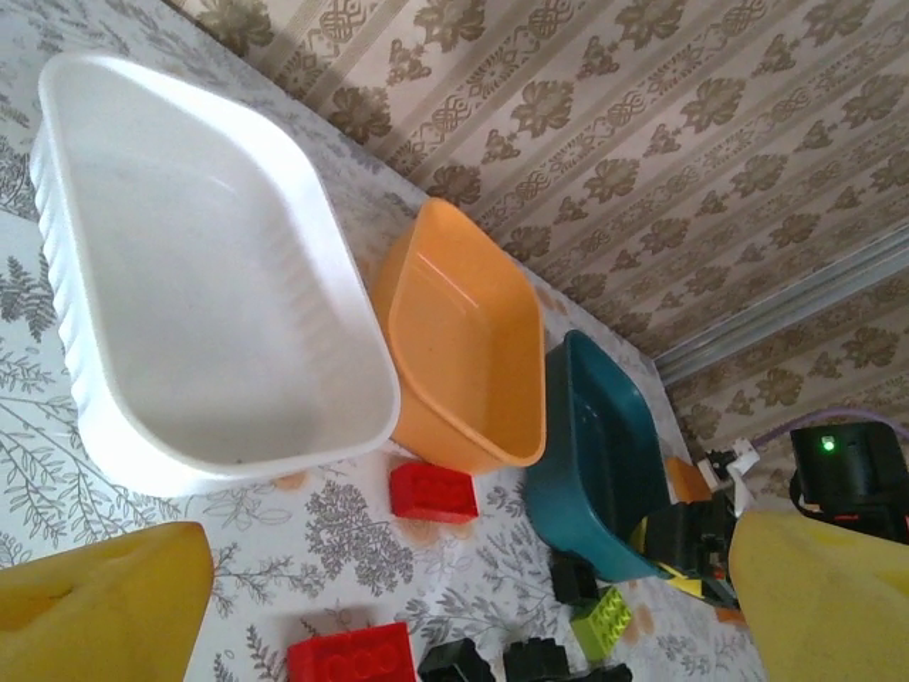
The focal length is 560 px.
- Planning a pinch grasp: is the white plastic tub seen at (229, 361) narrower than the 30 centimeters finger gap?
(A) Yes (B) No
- (A) Yes
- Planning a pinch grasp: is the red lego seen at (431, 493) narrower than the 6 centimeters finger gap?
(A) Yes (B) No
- (A) Yes
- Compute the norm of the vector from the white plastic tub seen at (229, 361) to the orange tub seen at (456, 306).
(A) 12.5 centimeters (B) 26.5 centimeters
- (B) 26.5 centimeters
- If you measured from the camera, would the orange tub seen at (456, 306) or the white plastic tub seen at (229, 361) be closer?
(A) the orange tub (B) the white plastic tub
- (B) the white plastic tub
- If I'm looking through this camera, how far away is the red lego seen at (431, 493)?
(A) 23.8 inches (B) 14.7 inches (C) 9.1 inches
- (B) 14.7 inches
